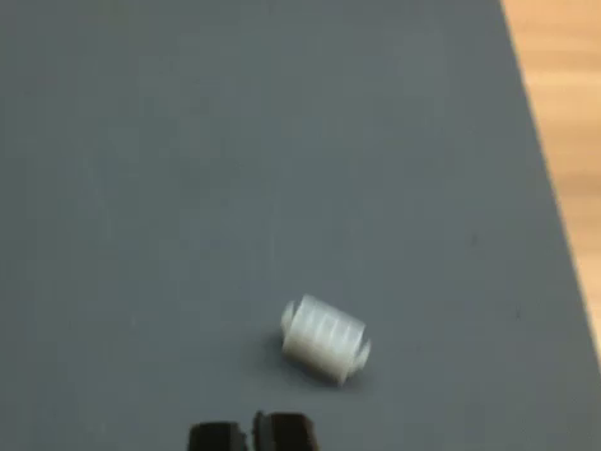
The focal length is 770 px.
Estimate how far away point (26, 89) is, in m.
0.344
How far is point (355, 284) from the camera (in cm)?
29.5
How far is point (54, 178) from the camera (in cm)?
31.8
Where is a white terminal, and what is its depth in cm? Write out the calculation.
Location: (324, 336)
Endpoints: (283, 316), (365, 361)
Size in the image = √((365 - 283)² + (361 - 316)²) = 94 px
Physical size ≈ 3.2 cm
Distance from the camera = focal length × physical size / size in the image = 770 × 3.2 / 94 = 26.2 cm
